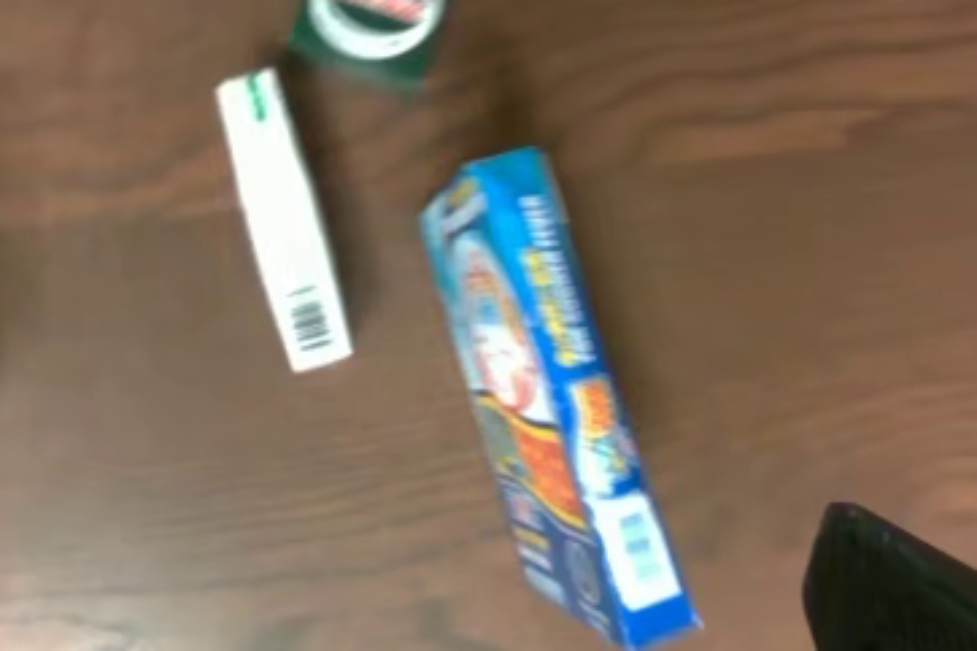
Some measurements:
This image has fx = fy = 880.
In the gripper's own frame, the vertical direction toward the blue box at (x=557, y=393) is down.
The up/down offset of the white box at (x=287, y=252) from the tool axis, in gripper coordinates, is 75 millimeters down.
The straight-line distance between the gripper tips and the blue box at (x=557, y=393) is 208 millimeters.
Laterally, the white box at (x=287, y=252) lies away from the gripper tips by 35 millimeters left.
